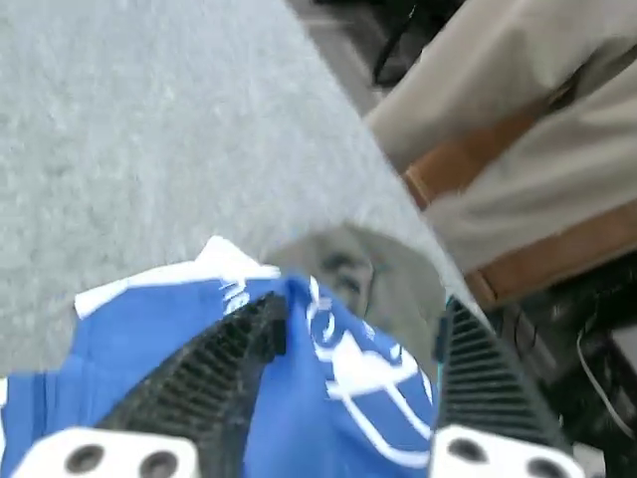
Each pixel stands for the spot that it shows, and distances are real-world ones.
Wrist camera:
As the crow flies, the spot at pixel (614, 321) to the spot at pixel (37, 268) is 130.5 centimetres.
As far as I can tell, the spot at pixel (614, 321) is 115.9 centimetres from the camera.
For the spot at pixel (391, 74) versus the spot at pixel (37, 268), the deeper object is the spot at pixel (391, 74).
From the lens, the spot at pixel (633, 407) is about 107.6 centimetres away.
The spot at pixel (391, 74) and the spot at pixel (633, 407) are 122.7 centimetres apart.
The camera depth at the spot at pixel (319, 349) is 22.8 centimetres.
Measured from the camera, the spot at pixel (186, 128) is 36.5 centimetres away.
